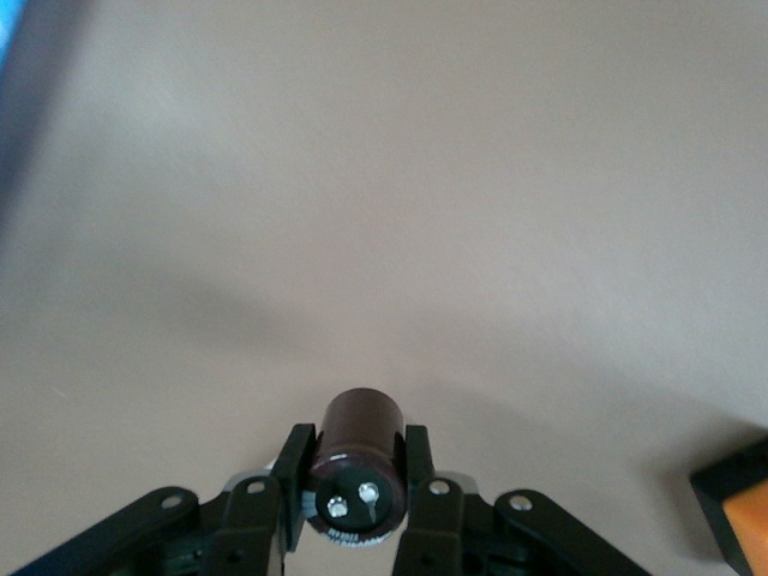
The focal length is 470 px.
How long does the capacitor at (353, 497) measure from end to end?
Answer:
5.1 cm
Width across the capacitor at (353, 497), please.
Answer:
2.6 cm
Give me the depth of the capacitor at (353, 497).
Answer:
12.9 cm
